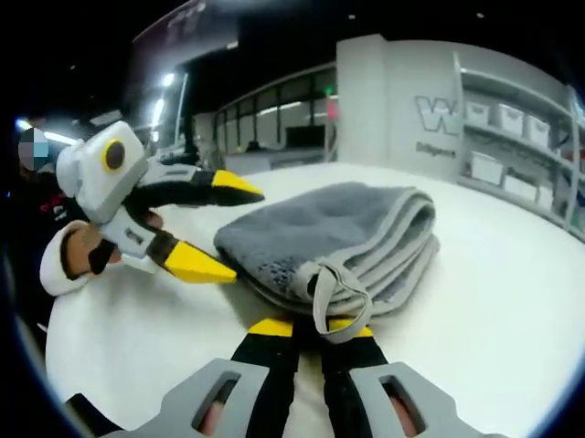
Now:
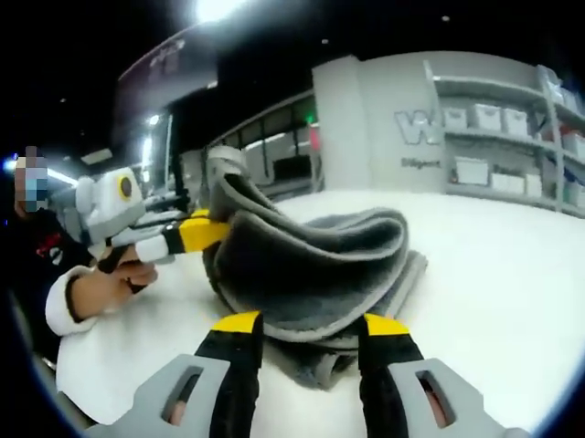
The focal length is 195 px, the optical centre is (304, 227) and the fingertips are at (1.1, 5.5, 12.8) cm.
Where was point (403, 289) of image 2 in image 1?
[419, 266]
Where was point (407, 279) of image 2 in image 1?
[423, 257]
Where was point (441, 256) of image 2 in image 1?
[451, 243]
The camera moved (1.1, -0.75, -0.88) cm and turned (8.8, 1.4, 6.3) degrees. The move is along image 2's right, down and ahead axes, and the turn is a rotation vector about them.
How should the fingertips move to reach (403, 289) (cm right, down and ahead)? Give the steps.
Match in image 1: (419, 266)
Lens distortion: too large to triangulate
Depth ≈ 15.0 cm
Right of the camera ≈ 8.7 cm
Down from the camera ≈ 5.5 cm
From the fingertips = (right, down, depth) − fingertips = (8.7, 5.5, 15.0) − (1.1, 5.5, 12.8) = (7.6, 0.0, 2.2) cm
Between the fingers? no
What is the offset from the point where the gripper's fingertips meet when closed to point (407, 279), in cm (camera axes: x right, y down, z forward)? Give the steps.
Match in image 1: (423, 257)
Lens distortion: too large to triangulate
Depth ≈ 16.0 cm
Right of the camera ≈ 9.6 cm
Down from the camera ≈ 4.9 cm
From the fingertips = (right, down, depth) − fingertips = (9.6, 4.9, 16.0) − (1.1, 5.5, 12.8) = (8.5, -0.6, 3.2) cm
Between the fingers? no
